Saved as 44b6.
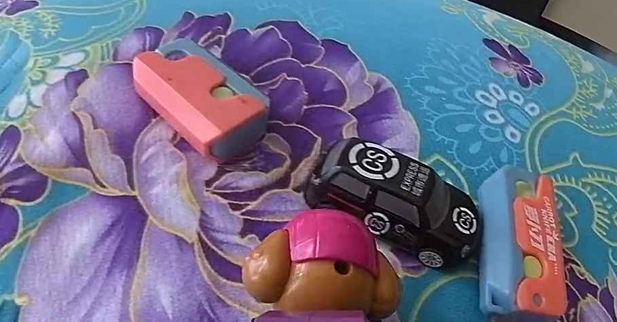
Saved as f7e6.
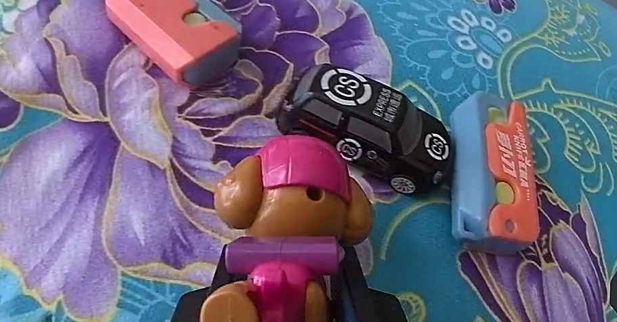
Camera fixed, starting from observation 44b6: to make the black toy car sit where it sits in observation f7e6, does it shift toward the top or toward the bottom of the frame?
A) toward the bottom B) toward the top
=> B
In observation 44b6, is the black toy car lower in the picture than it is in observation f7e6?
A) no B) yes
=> B
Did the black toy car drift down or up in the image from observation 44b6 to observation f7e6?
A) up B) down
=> A
